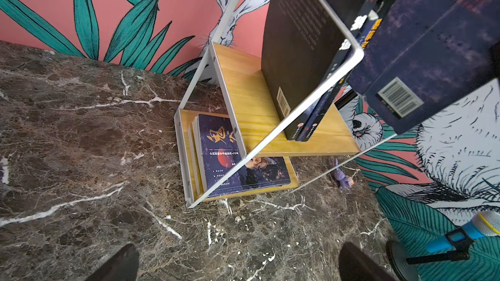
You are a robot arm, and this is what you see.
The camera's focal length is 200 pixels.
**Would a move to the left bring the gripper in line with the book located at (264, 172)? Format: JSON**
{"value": false}

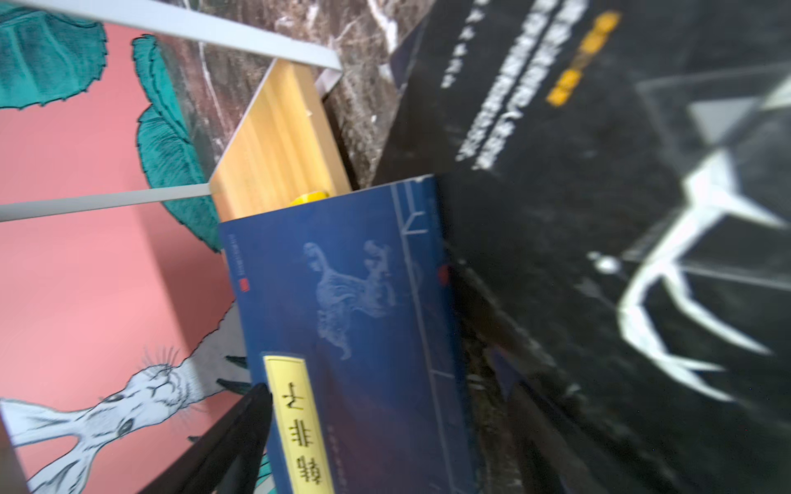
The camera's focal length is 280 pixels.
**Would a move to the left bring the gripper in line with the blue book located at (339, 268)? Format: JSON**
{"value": true}

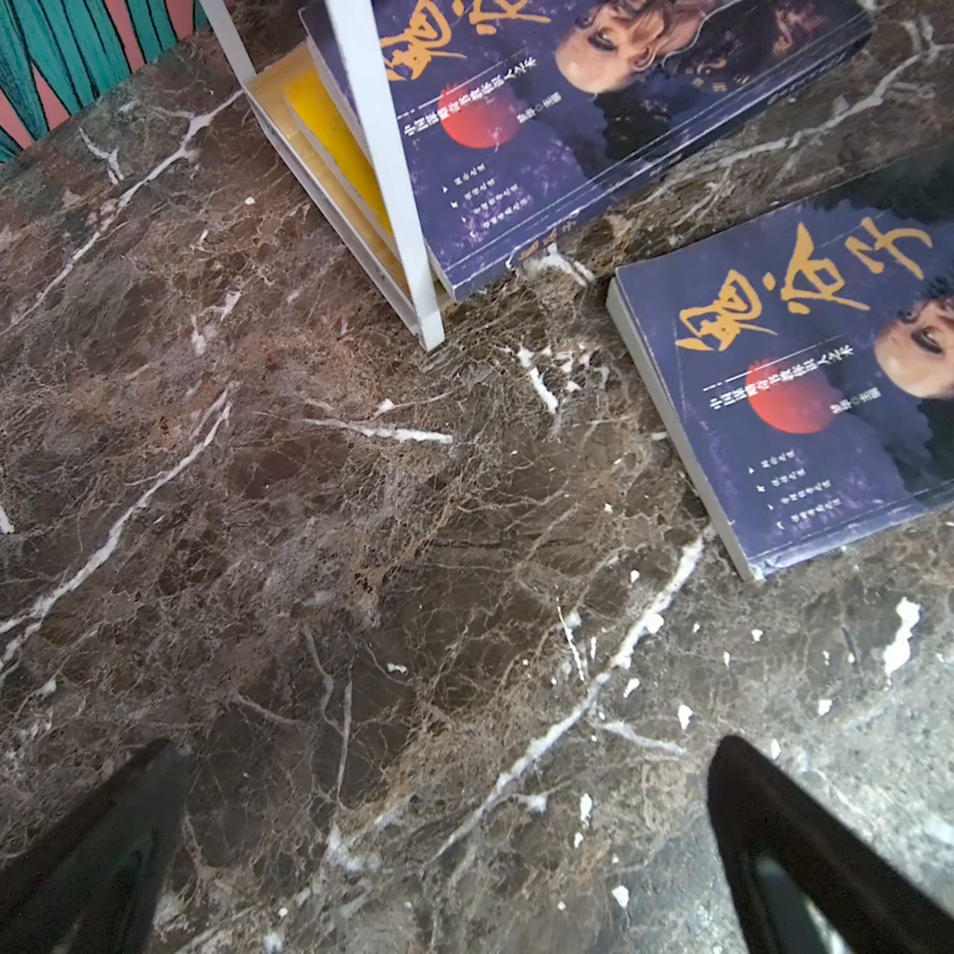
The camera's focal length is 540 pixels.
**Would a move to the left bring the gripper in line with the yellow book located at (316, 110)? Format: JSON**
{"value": true}

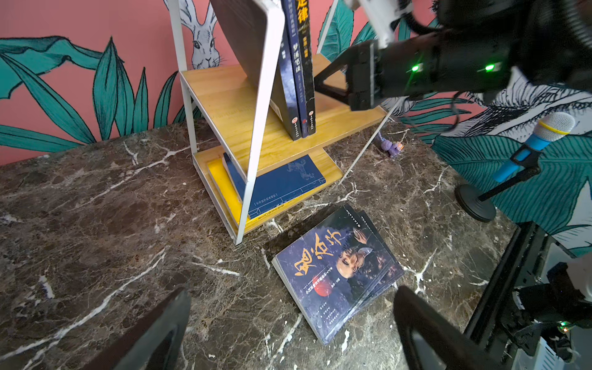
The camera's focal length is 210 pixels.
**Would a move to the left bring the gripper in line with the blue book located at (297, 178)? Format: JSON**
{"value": false}

